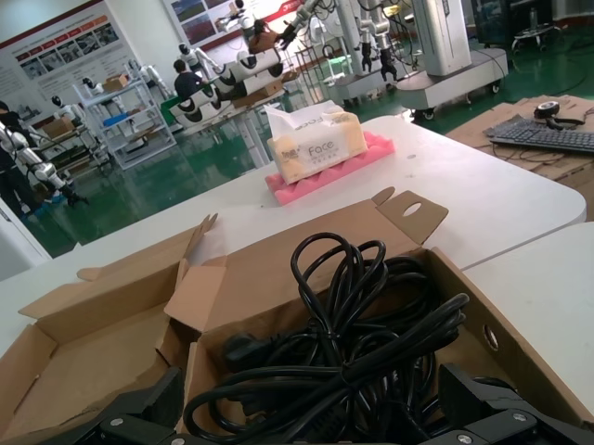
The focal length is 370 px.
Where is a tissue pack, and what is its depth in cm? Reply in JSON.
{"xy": [330, 138], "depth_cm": 62.3}
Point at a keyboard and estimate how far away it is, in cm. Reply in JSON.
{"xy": [526, 133], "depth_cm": 138.1}
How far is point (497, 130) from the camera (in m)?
1.501
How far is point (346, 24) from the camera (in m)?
3.092
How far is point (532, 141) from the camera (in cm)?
131.6
